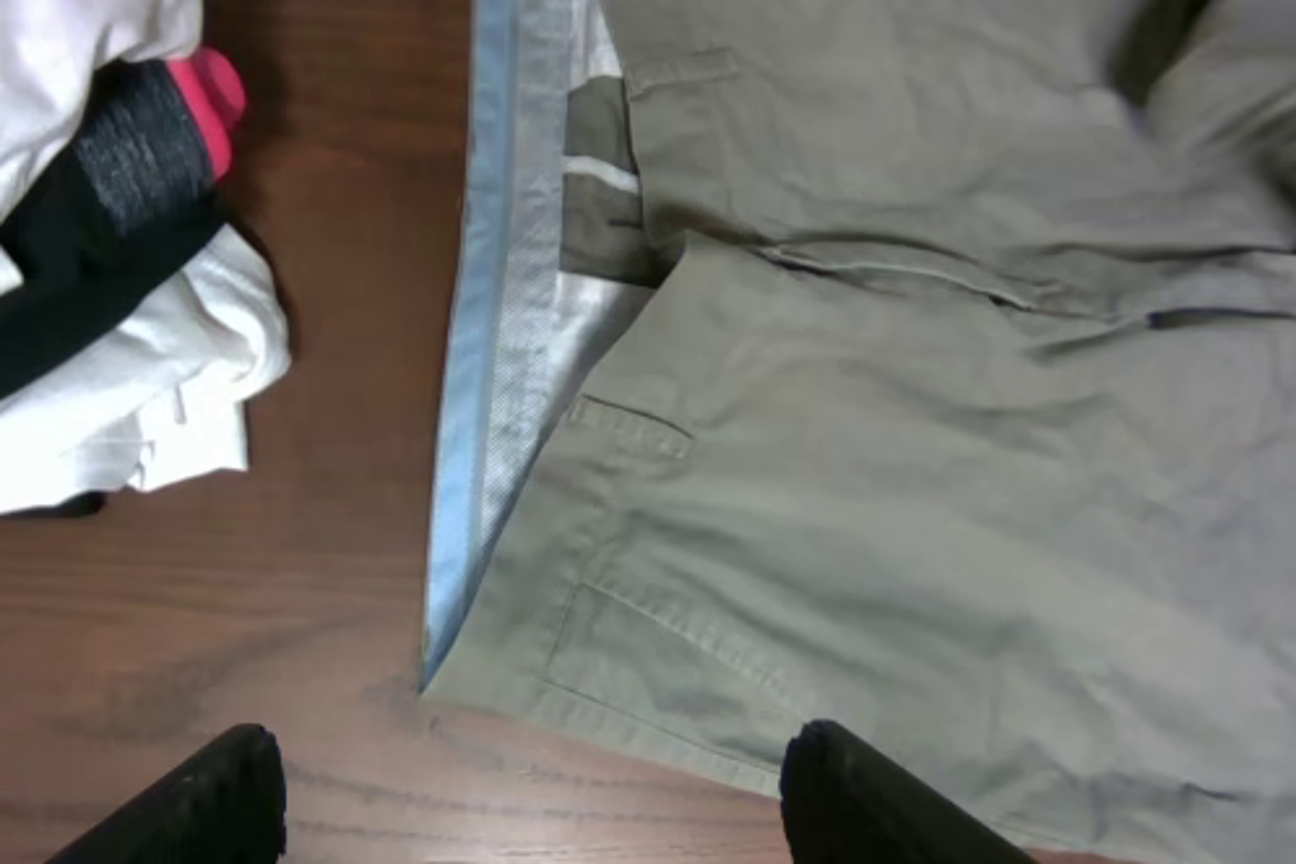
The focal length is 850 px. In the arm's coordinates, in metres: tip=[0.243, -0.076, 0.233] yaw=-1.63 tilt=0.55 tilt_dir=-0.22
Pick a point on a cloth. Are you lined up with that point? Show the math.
Cloth: pixel (123, 420)
Spot straight below the gripper: (474, 601)
Offset right in the image: about -0.124 m
Offset up in the image: about 0.065 m
Image right, in the arm's axes = (cos(yaw), sin(yaw)) = (cos(-1.63), sin(-1.63)) = (-0.059, -0.998)
Image up, in the arm's axes = (-sin(yaw), cos(yaw)) = (0.998, -0.059)
Move = offset right * image right + offset up * image up = -0.124 * (-0.059, -0.998) + 0.065 * (0.998, -0.059) = (0.072, 0.120) m
New position = tip + move = (0.243, -0.076) + (0.072, 0.120) = (0.315, 0.044) m
Distance to move = sqrt(0.072^2 + 0.120^2) = 0.140 m
Lined up (within 0.02 m)? 0.140 >= 0.02, so no
